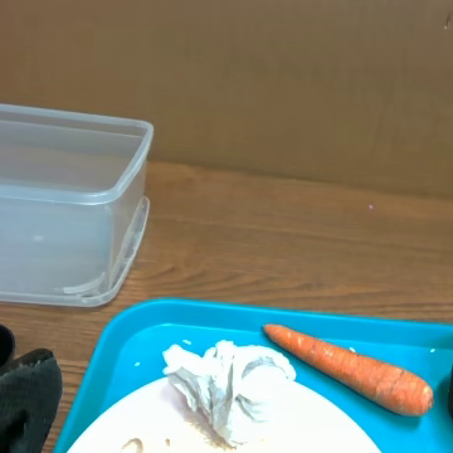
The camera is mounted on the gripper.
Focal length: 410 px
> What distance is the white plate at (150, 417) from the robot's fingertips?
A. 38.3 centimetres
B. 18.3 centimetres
B. 18.3 centimetres
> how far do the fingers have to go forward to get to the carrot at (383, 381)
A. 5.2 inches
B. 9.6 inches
A. 5.2 inches
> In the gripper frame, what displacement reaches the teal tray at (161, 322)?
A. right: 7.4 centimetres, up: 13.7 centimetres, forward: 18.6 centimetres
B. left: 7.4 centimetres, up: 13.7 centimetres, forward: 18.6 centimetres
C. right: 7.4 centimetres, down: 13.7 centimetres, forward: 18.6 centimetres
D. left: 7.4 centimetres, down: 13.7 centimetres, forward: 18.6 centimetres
D. left: 7.4 centimetres, down: 13.7 centimetres, forward: 18.6 centimetres
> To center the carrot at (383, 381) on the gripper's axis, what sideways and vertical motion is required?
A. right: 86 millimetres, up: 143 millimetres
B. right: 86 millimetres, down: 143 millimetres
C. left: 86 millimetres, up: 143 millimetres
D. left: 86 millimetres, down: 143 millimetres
B. right: 86 millimetres, down: 143 millimetres
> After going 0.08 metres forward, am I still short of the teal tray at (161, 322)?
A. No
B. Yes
B. Yes
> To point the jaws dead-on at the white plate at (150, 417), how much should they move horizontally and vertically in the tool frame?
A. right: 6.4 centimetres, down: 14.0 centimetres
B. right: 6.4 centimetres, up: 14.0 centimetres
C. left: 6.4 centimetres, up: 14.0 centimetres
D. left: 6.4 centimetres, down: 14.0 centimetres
D. left: 6.4 centimetres, down: 14.0 centimetres
